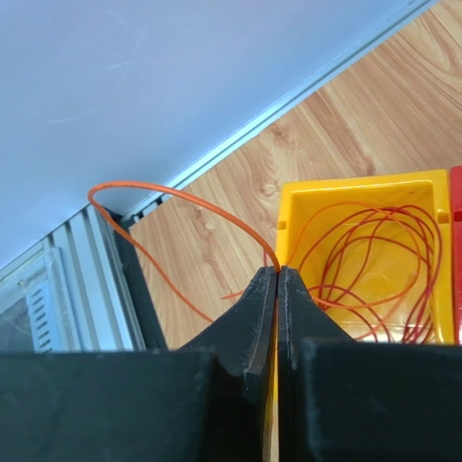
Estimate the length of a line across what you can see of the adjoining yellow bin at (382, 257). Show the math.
Real span ≈ 11.4 cm
Opposite edges: (280, 261), (450, 256)
Span in the image = √((450 − 280)² + (261 − 256)²) = 170 px
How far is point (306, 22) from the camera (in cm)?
43.4
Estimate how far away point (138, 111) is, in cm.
43.8
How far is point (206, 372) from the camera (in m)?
0.035
